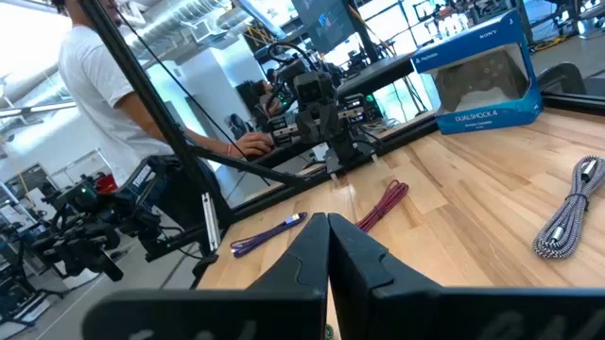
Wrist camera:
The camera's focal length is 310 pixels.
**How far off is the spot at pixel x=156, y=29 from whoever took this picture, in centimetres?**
352.8 centimetres or so.

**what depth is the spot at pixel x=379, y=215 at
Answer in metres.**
Roughly 0.492 metres from the viewpoint.

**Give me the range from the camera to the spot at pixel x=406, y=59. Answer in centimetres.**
108.2 centimetres from the camera.

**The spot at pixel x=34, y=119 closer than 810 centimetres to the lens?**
yes

